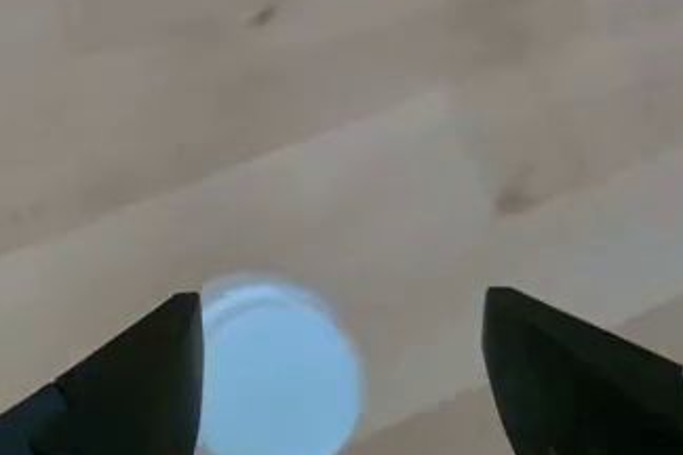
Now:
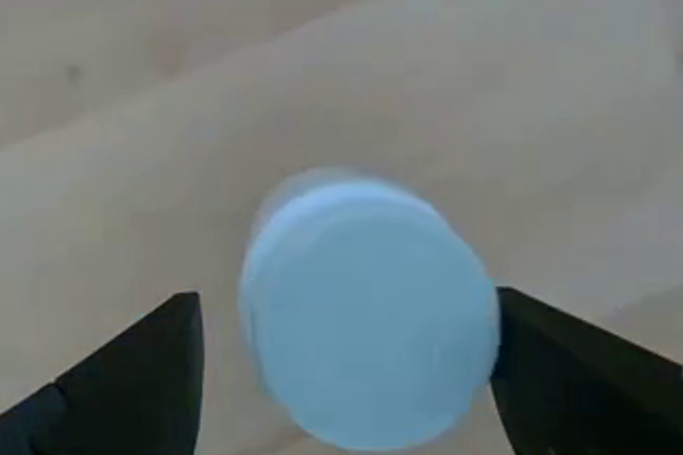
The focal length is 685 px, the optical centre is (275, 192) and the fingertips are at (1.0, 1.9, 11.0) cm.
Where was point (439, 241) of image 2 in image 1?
[330, 330]
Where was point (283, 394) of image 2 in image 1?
[213, 446]
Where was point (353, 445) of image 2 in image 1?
out of view
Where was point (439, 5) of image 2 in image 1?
[318, 160]
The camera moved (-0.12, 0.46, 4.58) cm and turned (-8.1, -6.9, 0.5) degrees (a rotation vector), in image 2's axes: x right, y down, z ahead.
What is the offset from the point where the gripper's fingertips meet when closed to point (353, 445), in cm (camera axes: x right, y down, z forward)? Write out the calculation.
In image 1: out of view, so can't triangulate
Estimated depth ≈ 9.7 cm
Right of the camera = (x − centre x) × depth ÷ focal length = (353 − 275) × 9.7 ÷ 685 = 1.1 cm
Down from the camera = (y − centre y) × depth ÷ focal length = (445 − 192) × 9.7 ÷ 685 = 3.6 cm
From the fingertips = (right, down, depth) − fingertips = (1.1, 3.6, 9.7) − (1.0, 1.9, 11.0) = (0.1, 1.7, -1.3) cm
Between the fingers? maybe
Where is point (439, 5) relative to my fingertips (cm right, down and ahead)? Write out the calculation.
In image 1: (318, 160)
Lens distortion: small
Without the rotation = (318, 160) rotated by (8.1, 6.9, -0.5) degrees = (403, 60)
Disparity in y = 60 − 5 = 55 px
Pixels from centre = 60 − 192 = -132 px
Depth = (focal length × move down − pixels from centre × move ahead) ÷ disparity = (685 × 0.46 − (-132) × 4.58) ÷ 55 = (315.1 − (-604.56)) ÷ 55 = 919.66 ÷ 55 = 16.7 cm
Right of the camera = (x − centre x) × depth ÷ focal length = (439 − 275) × 16.7 ÷ 685 = 4.0 cm
Down from the camera = (y − centre y) × depth ÷ focal length = (5 − 192) × 16.7 ÷ 685 = -4.6 cm
From the fingertips = (right, down, depth) − fingertips = (4.0, -4.6, 16.7) − (1.0, 1.9, 11.0) = (3.0, -6.5, 5.7) cm
Between the fingers? no
